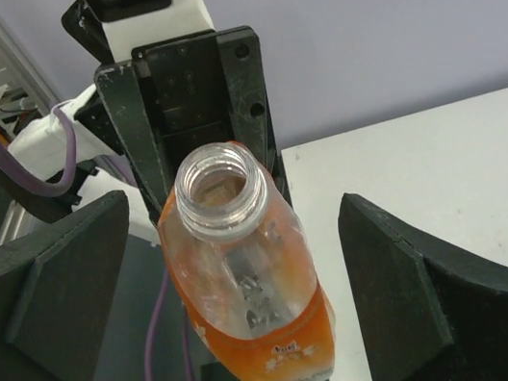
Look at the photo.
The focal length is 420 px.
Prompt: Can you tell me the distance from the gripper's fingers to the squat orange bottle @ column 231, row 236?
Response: 1.5 cm

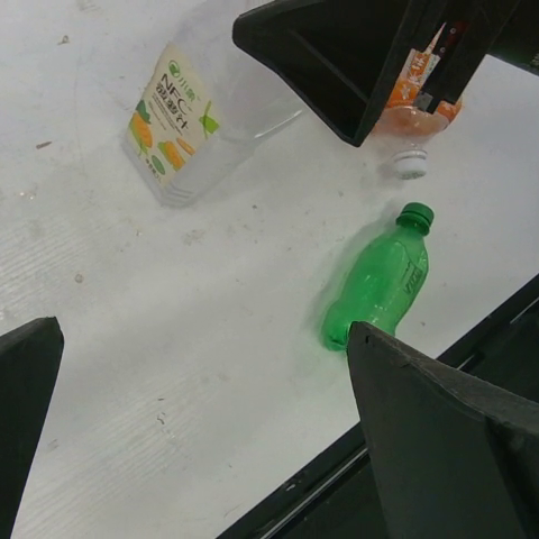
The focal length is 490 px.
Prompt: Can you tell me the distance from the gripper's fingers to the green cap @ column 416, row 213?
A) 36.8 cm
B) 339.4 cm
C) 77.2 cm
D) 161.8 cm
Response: A

